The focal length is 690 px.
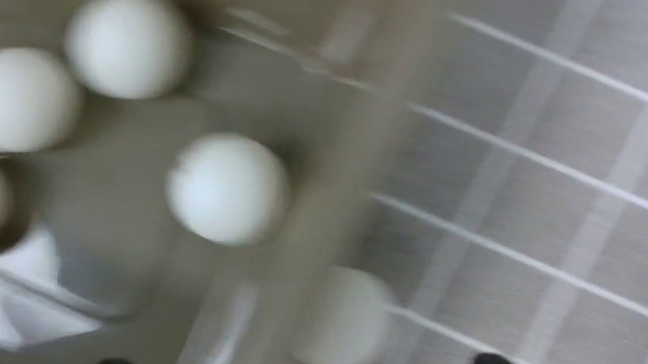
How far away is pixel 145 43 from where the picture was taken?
0.258 metres

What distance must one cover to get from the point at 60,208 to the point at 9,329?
0.055 metres

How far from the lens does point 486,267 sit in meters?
0.287

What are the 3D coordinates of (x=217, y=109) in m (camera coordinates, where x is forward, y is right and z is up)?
(0.289, -0.044, 0.030)

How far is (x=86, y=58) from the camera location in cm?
25.9

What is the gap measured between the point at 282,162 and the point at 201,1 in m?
0.071

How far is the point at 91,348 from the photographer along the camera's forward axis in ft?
0.922

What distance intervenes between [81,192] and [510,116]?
18.0cm

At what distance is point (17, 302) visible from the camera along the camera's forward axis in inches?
11.10

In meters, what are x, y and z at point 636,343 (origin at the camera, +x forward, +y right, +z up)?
(0.286, 0.125, -0.065)

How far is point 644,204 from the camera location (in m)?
0.289

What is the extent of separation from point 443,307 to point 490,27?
116 mm

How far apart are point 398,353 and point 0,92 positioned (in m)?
0.187

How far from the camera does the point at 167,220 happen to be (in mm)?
286

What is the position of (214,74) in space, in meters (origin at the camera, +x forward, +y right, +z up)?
(0.289, -0.045, 0.045)

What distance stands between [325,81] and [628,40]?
12.2cm

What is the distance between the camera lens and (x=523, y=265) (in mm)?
287

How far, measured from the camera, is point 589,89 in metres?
0.292
